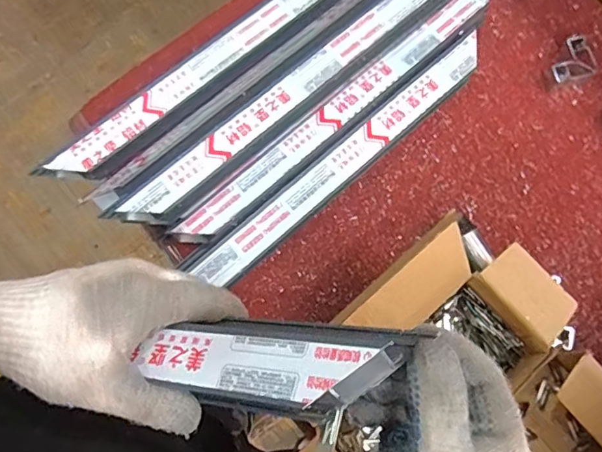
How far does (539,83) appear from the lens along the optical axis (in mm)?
565

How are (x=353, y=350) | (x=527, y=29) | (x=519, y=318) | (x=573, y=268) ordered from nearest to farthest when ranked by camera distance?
(x=353, y=350) < (x=519, y=318) < (x=573, y=268) < (x=527, y=29)

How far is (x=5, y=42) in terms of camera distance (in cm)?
157.4

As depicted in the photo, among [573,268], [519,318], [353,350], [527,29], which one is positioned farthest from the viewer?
[527,29]

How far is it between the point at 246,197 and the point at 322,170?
0.083 metres

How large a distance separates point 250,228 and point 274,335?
235 mm

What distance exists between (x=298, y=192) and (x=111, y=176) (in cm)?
20.3

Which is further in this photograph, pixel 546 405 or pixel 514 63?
pixel 514 63

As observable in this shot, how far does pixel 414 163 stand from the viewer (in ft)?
1.823

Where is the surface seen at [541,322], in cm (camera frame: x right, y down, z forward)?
(21.7, 8.7, 44.7)

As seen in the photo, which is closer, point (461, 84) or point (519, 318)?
point (519, 318)

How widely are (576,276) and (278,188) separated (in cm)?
32.5

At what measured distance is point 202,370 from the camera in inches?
11.57

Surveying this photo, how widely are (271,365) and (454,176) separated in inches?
13.95

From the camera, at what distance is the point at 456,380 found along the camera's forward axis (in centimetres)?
25.8

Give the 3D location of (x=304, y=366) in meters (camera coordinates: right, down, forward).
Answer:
(0.002, 0.075, 0.269)

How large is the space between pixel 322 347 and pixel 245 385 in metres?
0.048

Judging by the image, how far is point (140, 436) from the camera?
1.167ft

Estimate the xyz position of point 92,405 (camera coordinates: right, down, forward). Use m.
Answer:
(-0.119, 0.103, 0.293)

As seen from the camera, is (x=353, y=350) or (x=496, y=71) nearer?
(x=353, y=350)

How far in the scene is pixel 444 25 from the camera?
0.547m

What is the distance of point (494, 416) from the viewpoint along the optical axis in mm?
271

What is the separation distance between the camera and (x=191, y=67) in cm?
55.4
